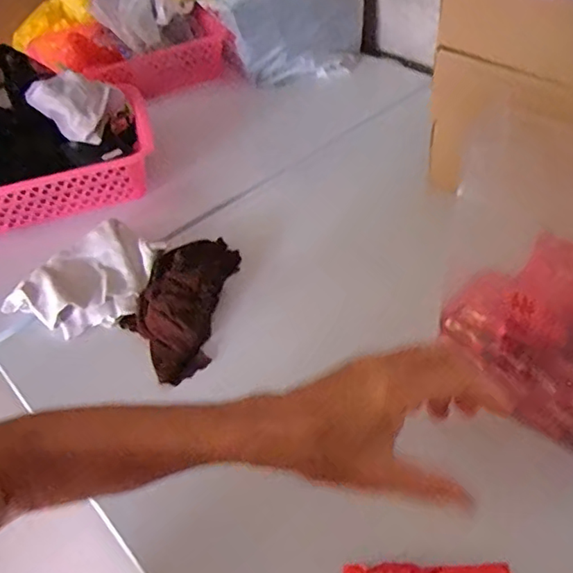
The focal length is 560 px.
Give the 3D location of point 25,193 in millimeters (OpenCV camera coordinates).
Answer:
(-310, -111, 671)

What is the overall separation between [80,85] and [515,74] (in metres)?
0.54

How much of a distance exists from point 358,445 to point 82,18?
1.00 metres

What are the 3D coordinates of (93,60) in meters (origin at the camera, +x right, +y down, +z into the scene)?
(-0.323, -0.378, 0.946)

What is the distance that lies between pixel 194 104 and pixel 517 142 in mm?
556

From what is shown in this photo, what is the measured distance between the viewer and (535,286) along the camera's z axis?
0.41 m

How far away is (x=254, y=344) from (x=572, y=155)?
0.36 m

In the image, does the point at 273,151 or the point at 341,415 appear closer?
the point at 341,415

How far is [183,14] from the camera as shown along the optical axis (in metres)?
0.97

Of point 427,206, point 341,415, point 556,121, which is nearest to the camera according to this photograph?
point 341,415

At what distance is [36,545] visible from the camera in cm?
48.3

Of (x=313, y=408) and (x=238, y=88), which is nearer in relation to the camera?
(x=313, y=408)

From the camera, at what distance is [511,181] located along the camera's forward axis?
0.59 metres

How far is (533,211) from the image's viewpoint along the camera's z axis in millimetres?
569

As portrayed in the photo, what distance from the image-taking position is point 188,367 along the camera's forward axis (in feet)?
1.75

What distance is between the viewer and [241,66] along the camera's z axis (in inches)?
36.41

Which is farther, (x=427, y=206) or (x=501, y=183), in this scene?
(x=427, y=206)

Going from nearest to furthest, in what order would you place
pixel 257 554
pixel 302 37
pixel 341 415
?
pixel 341 415 → pixel 257 554 → pixel 302 37

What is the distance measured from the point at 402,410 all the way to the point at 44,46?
1.00m

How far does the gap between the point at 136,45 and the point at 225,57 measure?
20.1 cm

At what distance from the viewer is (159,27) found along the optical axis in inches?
38.49

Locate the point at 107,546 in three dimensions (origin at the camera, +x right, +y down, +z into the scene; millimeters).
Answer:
(-161, 234, 504)

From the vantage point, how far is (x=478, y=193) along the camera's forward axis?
2.009 feet
